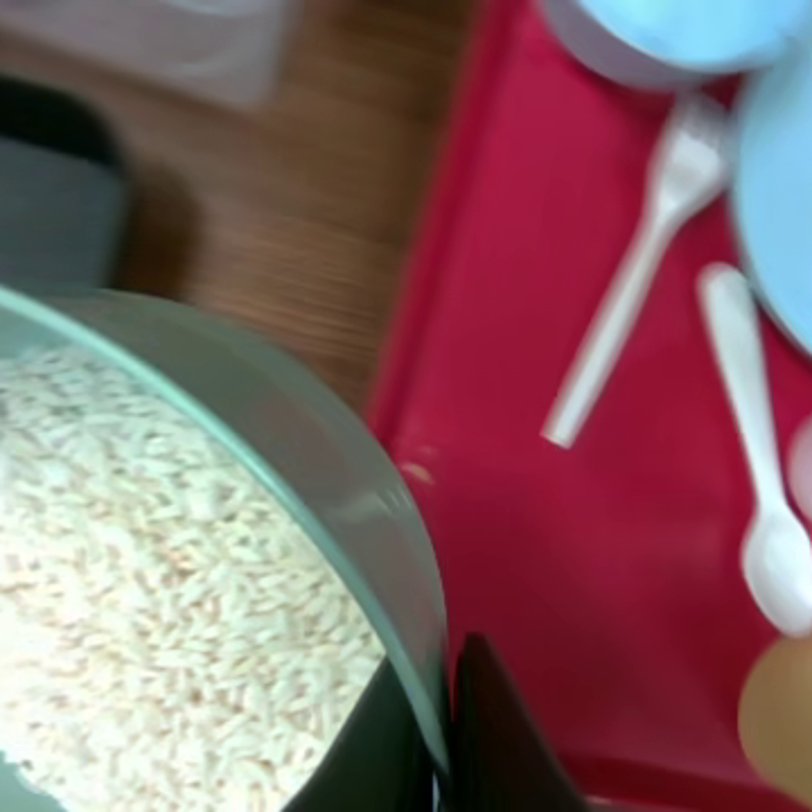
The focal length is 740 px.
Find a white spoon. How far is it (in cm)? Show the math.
Pixel: (777, 562)
Opposite edges: (729, 267), (790, 634)
Size in pixels = √((790 - 729)² + (634 - 267)²) = 372 px
Real size ≈ 15.9 cm
Depth = focal length × real size / size in pixels = 740 × 15.9 / 372 = 31.6 cm
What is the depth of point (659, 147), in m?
0.314
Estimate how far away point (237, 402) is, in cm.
7.8
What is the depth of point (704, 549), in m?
0.318
